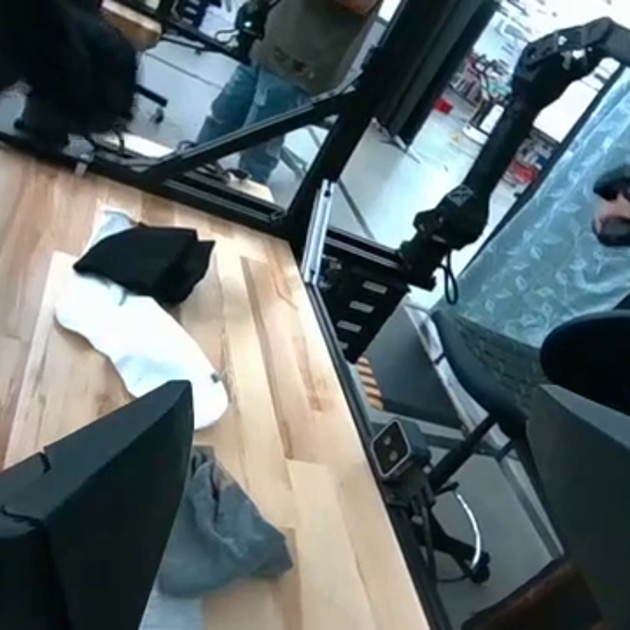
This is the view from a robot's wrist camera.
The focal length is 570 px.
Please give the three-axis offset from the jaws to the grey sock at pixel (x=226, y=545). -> 63 millimetres left, 199 millimetres down and 189 millimetres forward
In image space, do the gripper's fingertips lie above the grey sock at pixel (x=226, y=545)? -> yes
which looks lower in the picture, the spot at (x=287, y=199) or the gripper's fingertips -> the gripper's fingertips
